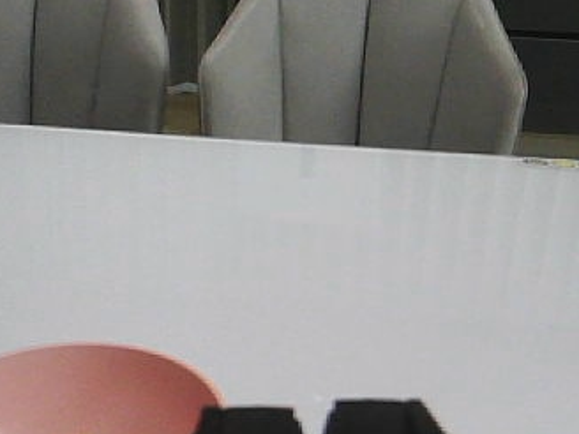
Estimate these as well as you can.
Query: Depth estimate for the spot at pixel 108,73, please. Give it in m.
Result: 1.27 metres
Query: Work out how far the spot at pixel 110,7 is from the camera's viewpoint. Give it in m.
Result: 1.27 metres
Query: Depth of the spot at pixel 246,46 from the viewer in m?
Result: 1.21 metres
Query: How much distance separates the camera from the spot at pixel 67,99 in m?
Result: 1.32 metres
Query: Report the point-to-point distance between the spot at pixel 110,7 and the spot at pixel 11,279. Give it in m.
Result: 0.77 metres
